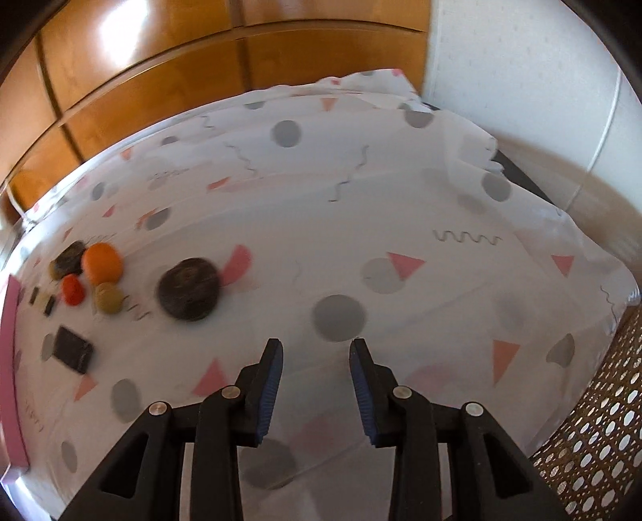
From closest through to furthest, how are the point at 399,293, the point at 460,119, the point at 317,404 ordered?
the point at 317,404 < the point at 399,293 < the point at 460,119

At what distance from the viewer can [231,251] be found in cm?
17.3

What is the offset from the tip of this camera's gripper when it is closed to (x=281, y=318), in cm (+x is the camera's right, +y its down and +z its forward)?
(-2.1, -1.4, 1.4)

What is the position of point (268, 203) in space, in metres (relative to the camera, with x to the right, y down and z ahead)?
(-0.039, -0.064, 0.198)

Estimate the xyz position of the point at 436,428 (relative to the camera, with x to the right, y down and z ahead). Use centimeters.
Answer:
(3.8, 4.6, 6.0)

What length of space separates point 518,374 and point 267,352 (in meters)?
0.15

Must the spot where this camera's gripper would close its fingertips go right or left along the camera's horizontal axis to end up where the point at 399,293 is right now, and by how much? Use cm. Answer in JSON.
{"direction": "right", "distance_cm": 5.1}

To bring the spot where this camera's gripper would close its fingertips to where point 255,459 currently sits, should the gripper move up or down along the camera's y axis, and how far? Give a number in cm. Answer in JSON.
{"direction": "down", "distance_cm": 5.4}

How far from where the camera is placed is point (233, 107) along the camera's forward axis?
265 millimetres

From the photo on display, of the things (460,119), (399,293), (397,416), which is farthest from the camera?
(460,119)

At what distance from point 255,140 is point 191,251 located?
141mm

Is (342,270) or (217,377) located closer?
(217,377)

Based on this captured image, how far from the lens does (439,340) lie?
0.13 m

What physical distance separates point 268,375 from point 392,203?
0.17 meters

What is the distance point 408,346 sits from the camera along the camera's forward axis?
128mm

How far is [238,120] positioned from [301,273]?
0.832 ft

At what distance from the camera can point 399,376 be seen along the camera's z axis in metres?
0.12

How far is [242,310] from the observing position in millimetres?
146

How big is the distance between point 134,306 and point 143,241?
69 mm

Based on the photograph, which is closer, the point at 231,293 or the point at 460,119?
the point at 231,293

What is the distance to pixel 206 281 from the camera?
0.448 feet

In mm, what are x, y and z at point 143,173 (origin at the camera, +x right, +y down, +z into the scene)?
(-240, -148, 258)

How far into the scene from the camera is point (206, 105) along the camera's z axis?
328mm

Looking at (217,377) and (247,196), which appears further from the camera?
(247,196)

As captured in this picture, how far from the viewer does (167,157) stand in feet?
0.85

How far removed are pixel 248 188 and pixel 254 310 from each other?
0.417 feet

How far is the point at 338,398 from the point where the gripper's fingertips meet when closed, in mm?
30
